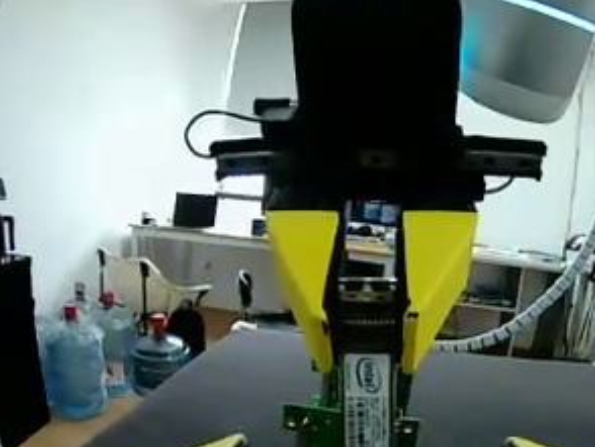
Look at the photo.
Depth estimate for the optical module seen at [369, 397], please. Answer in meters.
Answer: 0.11 meters
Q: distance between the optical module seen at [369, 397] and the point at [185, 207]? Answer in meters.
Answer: 2.82 meters
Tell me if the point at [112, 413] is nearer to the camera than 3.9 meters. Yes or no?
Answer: Yes
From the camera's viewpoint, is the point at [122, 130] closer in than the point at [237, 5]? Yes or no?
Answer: Yes
